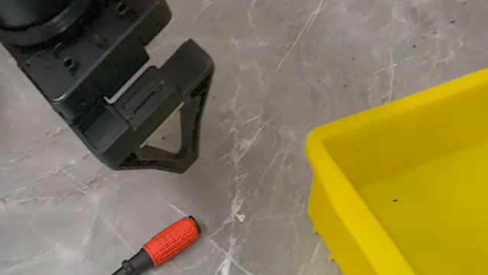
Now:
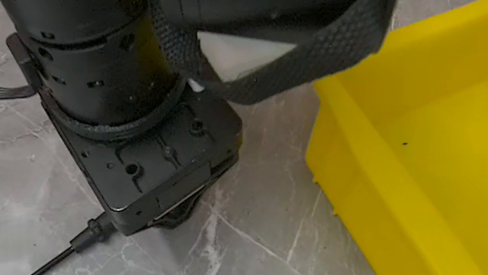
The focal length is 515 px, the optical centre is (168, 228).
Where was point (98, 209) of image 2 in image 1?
[131, 252]
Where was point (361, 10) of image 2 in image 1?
moved
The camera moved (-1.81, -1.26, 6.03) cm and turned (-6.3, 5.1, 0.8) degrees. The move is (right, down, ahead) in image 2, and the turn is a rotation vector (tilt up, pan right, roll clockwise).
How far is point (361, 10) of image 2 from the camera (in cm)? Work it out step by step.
Same point in image 1: it moved, so can't triangulate
Estimated depth ~ 12.0 cm
